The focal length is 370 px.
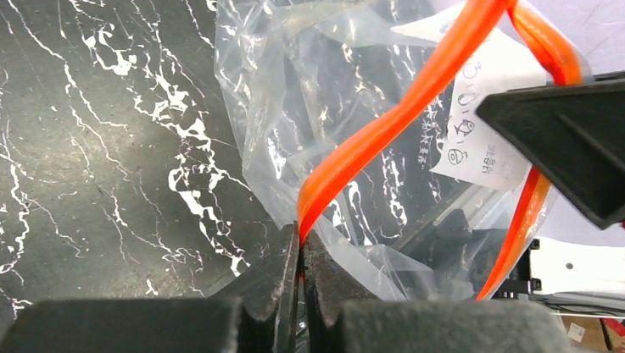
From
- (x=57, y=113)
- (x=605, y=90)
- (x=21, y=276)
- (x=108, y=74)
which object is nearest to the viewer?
(x=605, y=90)

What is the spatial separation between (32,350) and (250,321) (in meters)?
0.02

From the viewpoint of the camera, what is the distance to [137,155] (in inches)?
12.45

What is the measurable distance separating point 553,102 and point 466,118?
1.59 inches

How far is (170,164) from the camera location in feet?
1.09

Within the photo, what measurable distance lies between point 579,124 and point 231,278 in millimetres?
302

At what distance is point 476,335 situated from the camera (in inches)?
1.24

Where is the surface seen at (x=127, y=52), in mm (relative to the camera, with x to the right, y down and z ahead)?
(-163, -109, 322)

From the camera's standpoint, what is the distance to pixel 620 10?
0.51 metres

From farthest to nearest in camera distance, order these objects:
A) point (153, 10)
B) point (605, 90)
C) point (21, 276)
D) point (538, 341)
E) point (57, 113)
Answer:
point (153, 10), point (57, 113), point (21, 276), point (605, 90), point (538, 341)

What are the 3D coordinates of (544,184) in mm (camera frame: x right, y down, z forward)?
(112, 4, 178)

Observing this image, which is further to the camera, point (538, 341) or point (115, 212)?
point (115, 212)

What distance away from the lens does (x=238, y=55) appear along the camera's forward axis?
0.39 meters

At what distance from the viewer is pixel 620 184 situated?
0.509 feet

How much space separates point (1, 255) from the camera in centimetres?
25.1

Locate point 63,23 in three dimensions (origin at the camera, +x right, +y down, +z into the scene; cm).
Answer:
(-20.2, -12.5, 29.4)

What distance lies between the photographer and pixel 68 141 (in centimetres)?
28.5

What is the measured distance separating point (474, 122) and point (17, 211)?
0.31m

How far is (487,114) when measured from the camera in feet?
0.60

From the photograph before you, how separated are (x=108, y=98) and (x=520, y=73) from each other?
30.2 cm

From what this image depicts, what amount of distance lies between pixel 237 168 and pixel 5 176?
0.19 metres

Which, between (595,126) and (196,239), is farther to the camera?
(196,239)

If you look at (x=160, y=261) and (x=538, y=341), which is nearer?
(x=538, y=341)
